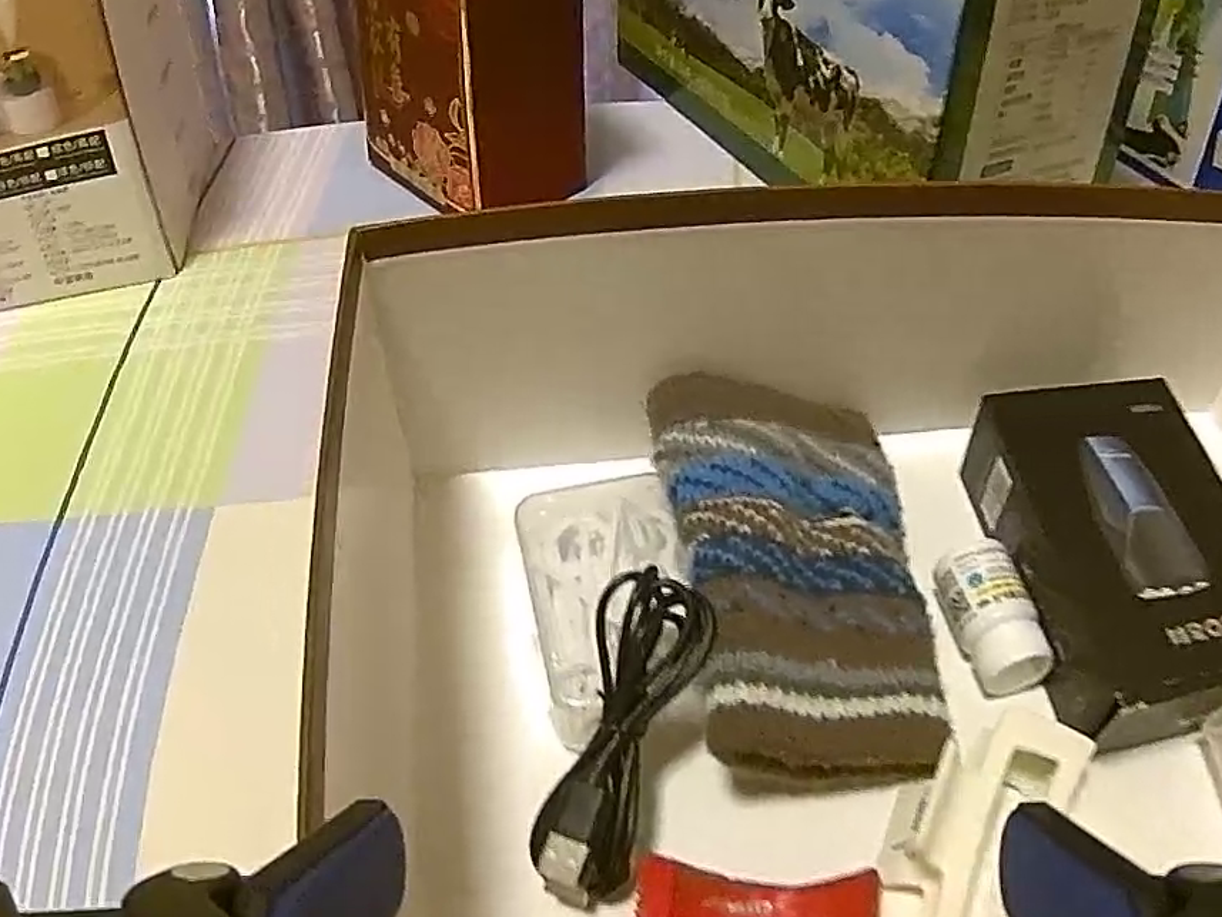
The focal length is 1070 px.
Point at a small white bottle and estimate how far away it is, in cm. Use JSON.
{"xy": [994, 606], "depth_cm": 33.2}
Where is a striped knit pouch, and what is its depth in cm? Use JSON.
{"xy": [799, 582], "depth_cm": 32.2}
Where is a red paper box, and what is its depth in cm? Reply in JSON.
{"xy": [471, 54], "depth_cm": 39.8}
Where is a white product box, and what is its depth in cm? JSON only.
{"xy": [36, 83], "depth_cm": 35.3}
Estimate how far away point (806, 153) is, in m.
0.472
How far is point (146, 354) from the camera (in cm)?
42.5
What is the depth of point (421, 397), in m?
0.351
